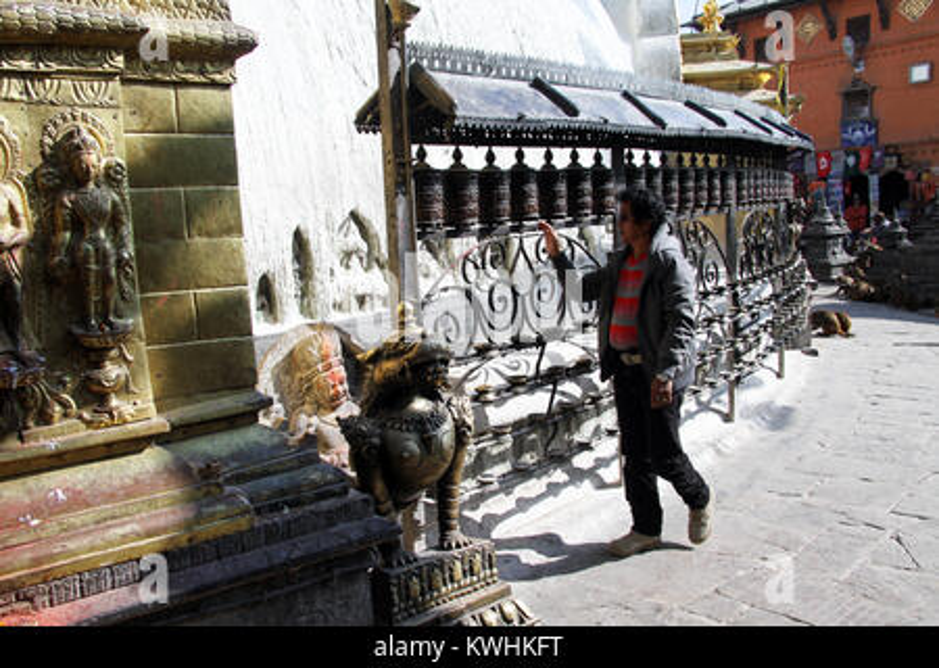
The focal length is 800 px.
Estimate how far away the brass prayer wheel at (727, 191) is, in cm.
707.8
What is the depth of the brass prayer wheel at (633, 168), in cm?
571.5
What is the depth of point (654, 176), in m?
5.930
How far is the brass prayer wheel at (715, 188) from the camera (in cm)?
682.4
